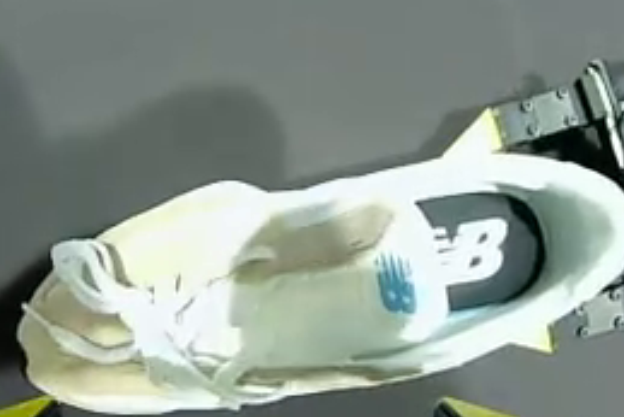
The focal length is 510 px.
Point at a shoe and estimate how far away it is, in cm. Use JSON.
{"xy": [314, 285], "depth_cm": 18.5}
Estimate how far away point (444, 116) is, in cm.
27.3
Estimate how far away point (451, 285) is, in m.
0.233
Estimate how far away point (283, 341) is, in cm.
18.6
